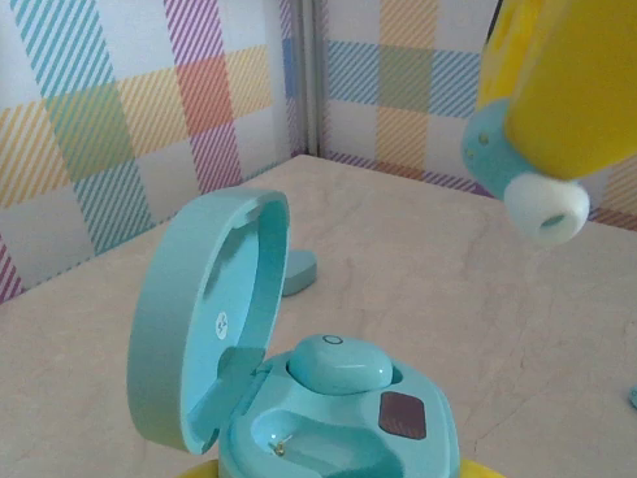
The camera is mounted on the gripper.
Let me know the length of the earbud near (x=333, y=365). Report lengths in cm.
roughly 2.1 cm
